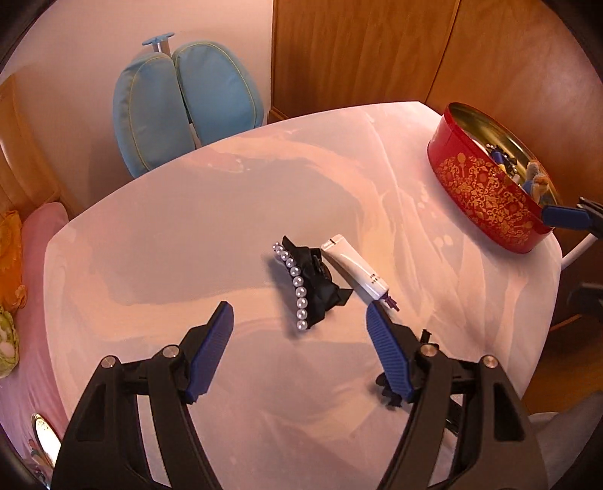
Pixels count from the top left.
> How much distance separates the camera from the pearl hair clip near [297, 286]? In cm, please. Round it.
16 cm
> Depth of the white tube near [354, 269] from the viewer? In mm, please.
184 mm
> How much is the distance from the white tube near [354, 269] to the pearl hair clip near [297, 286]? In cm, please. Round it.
5 cm
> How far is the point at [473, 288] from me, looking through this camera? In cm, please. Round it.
19 cm
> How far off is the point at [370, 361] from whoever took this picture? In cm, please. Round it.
16 cm
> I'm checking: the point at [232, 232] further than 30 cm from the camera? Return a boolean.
false
